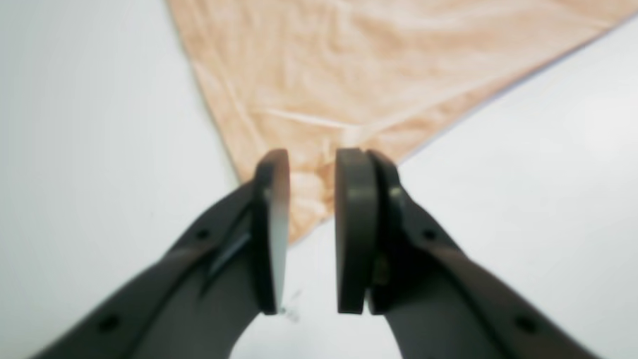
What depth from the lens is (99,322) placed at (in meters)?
0.060

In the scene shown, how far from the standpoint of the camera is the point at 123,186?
0.938 ft

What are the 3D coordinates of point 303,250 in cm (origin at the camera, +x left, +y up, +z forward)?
(0.9, -4.0, 21.3)

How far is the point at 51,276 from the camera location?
0.290m

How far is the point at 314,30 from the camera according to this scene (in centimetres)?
25.9

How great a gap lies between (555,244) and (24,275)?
1.214 ft

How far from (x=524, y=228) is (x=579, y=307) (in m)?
0.039

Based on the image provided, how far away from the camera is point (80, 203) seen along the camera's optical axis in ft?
0.987

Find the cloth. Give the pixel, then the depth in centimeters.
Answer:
(392, 32), 23.5 centimeters

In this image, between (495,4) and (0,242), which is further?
(0,242)

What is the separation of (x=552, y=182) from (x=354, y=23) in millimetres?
149

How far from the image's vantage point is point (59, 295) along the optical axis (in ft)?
0.921

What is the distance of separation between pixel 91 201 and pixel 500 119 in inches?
11.41

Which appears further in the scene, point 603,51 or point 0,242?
point 0,242

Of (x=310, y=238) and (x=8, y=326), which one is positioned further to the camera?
(x=8, y=326)

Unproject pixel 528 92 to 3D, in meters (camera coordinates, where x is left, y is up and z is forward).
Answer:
(-0.105, 0.044, 0.194)

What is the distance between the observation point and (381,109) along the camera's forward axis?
8.70 inches

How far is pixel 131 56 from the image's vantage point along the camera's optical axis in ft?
1.080
